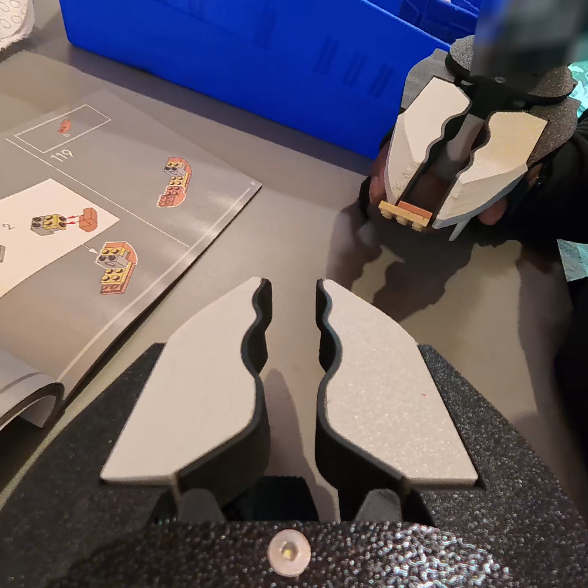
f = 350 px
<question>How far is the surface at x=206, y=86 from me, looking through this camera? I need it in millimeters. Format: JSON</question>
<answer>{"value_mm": 292}</answer>
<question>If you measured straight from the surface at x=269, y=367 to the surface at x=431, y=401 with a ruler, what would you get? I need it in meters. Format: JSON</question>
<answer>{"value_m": 0.112}</answer>
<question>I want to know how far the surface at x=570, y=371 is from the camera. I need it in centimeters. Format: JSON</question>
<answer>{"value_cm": 26.3}</answer>
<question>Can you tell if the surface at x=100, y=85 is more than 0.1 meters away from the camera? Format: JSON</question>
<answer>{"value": true}</answer>
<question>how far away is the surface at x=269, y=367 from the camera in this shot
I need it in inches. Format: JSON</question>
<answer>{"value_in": 7.0}</answer>
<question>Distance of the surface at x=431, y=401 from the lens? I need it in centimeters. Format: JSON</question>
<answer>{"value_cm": 7.6}</answer>
